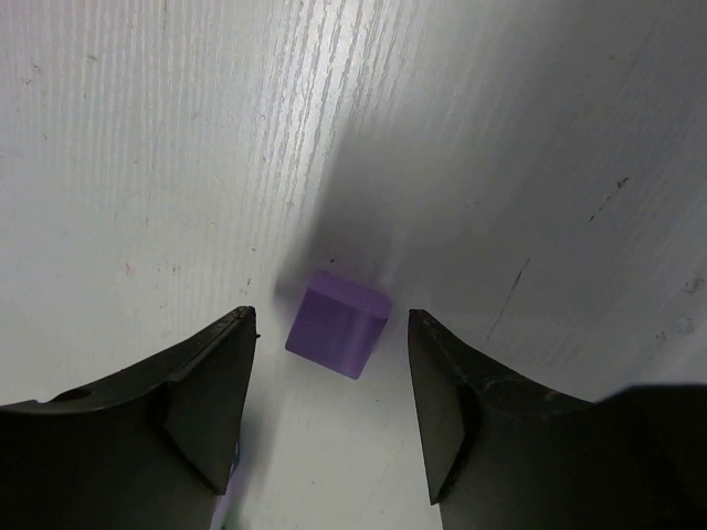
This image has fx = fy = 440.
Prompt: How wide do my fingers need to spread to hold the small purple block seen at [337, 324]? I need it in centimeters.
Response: About 2.9 cm, judging by the image.

